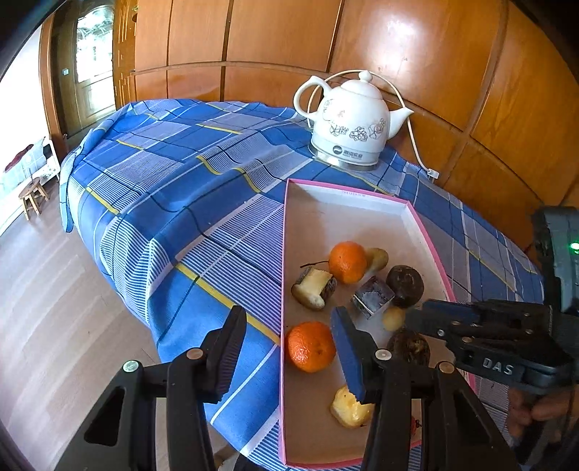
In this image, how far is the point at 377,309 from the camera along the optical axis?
0.175 meters

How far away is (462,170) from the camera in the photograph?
41.4 cm

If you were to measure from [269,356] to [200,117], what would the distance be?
623mm

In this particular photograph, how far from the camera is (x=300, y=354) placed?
140mm

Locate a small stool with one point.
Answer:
(33, 196)

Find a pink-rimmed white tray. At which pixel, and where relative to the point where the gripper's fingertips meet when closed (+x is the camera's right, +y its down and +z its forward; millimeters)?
[344,203], offset (80, -104, 171)

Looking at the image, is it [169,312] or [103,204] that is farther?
[103,204]

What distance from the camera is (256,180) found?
315 mm

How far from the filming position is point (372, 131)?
33.4cm

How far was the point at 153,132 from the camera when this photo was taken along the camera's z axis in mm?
436

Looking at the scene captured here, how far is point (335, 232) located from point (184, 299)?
0.187 m

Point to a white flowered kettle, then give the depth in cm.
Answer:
[347, 123], 33.2 cm

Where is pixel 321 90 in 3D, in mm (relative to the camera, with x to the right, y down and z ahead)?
(91, -442, 484)

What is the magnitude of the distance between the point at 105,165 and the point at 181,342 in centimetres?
41.5

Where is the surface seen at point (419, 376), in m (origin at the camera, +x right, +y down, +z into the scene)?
(0.048, 0.045, 0.061)

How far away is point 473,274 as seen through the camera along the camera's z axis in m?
0.275

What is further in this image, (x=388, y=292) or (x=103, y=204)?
(x=103, y=204)

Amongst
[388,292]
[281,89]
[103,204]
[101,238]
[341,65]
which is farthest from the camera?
[281,89]

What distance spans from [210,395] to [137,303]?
19.0cm

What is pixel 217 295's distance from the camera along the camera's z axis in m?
0.190
